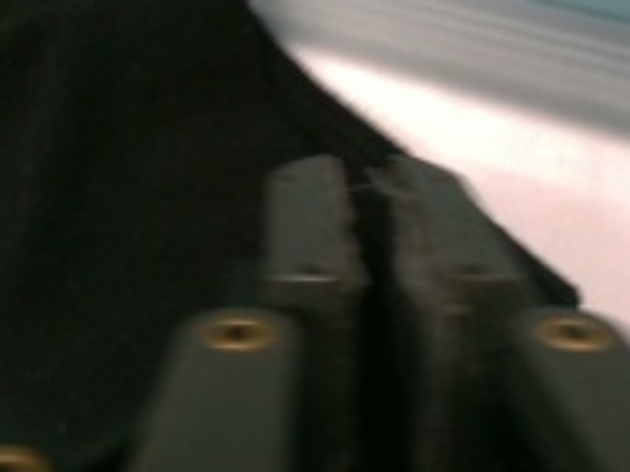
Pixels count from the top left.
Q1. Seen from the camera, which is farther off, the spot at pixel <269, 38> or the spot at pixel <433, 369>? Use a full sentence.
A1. Seen from the camera, of the spot at pixel <269, 38> and the spot at pixel <433, 369> the further one is the spot at pixel <269, 38>.

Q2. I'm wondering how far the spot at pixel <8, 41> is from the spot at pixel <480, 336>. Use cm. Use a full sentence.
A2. The 3D distance between the spot at pixel <480, 336> and the spot at pixel <8, 41> comes to 12.1 centimeters.

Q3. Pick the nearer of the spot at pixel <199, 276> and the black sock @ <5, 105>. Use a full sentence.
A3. Between the black sock @ <5, 105> and the spot at pixel <199, 276>, the nearer to the camera turns out to be the spot at pixel <199, 276>.

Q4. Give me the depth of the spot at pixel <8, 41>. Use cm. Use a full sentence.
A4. The spot at pixel <8, 41> lies at roughly 14.9 centimeters from the camera.

